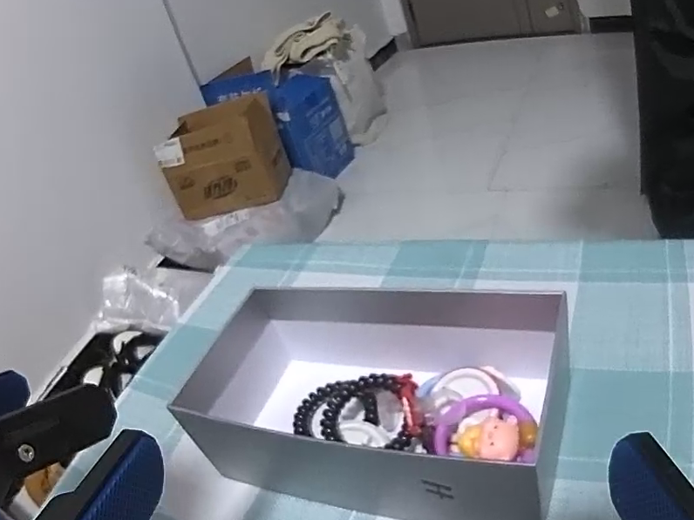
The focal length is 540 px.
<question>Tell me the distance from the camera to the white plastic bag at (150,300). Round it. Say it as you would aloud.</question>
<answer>forty-three inches</answer>
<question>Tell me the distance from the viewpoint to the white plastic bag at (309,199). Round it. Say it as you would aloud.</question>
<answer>fifty inches</answer>
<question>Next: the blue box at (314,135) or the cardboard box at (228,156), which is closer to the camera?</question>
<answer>the cardboard box</answer>
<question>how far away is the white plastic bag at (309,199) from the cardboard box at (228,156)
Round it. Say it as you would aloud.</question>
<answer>nine inches</answer>
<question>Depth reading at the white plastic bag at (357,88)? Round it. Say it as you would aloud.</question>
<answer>sixty-three inches</answer>
